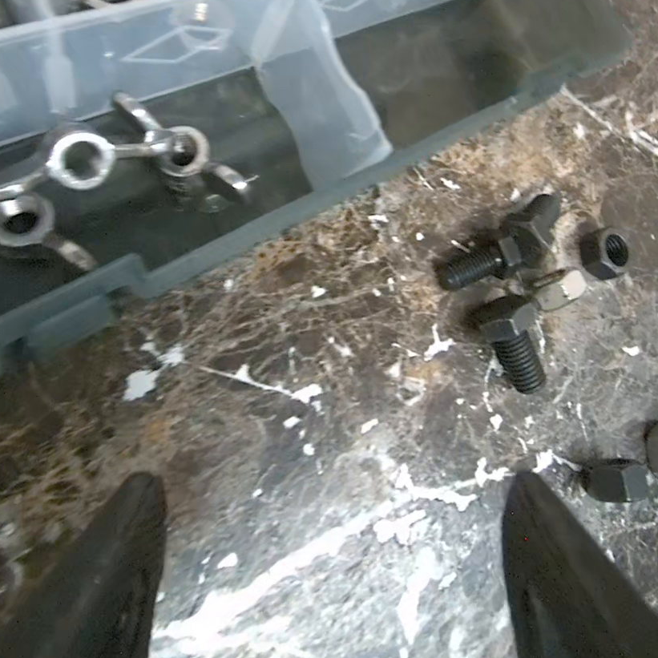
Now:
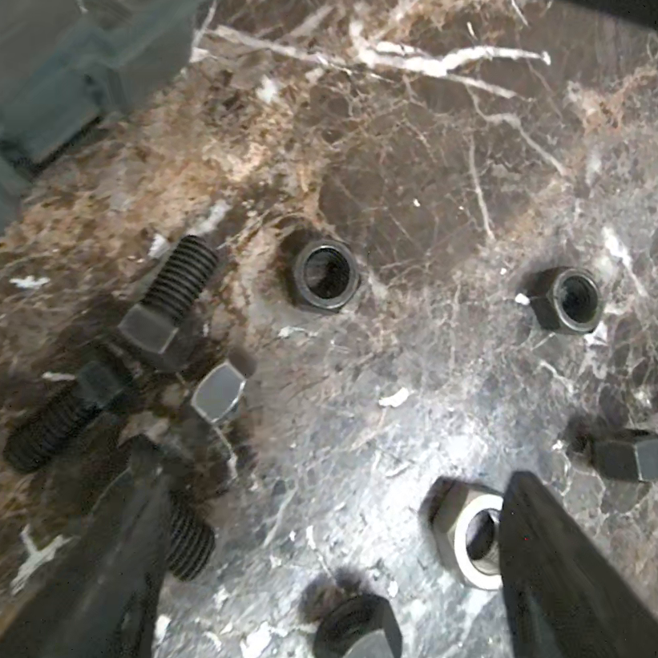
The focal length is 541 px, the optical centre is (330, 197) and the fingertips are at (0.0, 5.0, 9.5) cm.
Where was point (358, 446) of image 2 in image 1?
[609, 369]
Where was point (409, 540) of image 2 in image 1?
[631, 442]
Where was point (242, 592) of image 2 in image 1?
[540, 424]
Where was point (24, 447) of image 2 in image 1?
[450, 275]
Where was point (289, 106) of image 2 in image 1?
[590, 145]
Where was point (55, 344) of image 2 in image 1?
[460, 226]
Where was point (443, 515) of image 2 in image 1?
[656, 433]
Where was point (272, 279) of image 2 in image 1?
[572, 244]
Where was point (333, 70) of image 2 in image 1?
[615, 136]
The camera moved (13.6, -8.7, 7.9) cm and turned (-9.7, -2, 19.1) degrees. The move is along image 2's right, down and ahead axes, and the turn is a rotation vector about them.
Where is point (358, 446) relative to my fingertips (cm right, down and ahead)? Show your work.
In image 1: (609, 369)
Lens distortion: small
With the camera's turn undone = (609, 369) rotated by (9.7, 2, -19.1) degrees = (652, 175)
Parallax in x = 652 - 358 = 294 px
Pixels from centre = 652 - 330 = 322 px
Depth = (focal length * move right - pixels from centre * move ahead) / parallax = (541 * 13.6 - 322 * 7.9) / 294 = (7357.6 - 2543.8) / 294 = 4813.8 / 294 = 16.4 cm
Right of the camera: about 0.9 cm
Down from the camera: about 7.1 cm
Offset = (right, down, depth) - fingertips = (0.9, 7.1, 16.4) - (0.0, 5.0, 9.5) = (0.9, 2.1, 6.9) cm
Would the fingertips close on that exact spot? no
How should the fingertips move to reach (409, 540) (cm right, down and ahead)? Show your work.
In image 1: (631, 442)
Lens distortion: small
With the camera's turn undone = (631, 442) rotated by (9.7, 2, -19.1) degrees = (690, 235)
Parallax in y = 235 - 540 = -305 px
Pixels from centre = 235 - 197 = 38 px
Depth = (focal length * move down - pixels from centre * move ahead) / parallax = (541 * (-8.7) - 38 * 7.9) / (-305) = (-4706.7 - 300.2) / (-305) = -5006.9 / (-305) = 16.4 cm
Right of the camera: about 2.4 cm
Down from the camera: about 9.8 cm
Offset = (right, down, depth) - fingertips = (2.4, 9.8, 16.4) - (0.0, 5.0, 9.5) = (2.4, 4.8, 6.9) cm
Would the fingertips close on that exact spot? no
